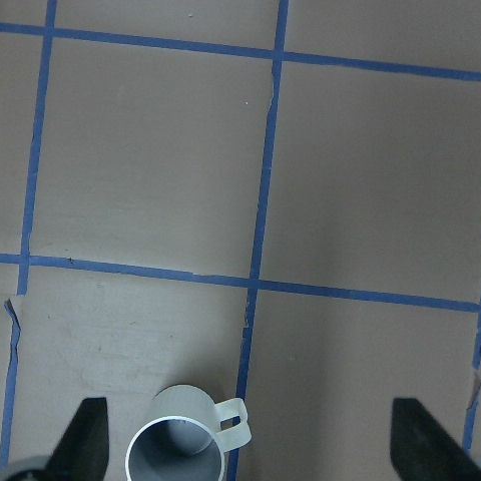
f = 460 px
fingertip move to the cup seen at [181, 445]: left: 0.042 m, down: 0.190 m and forward: 0.309 m
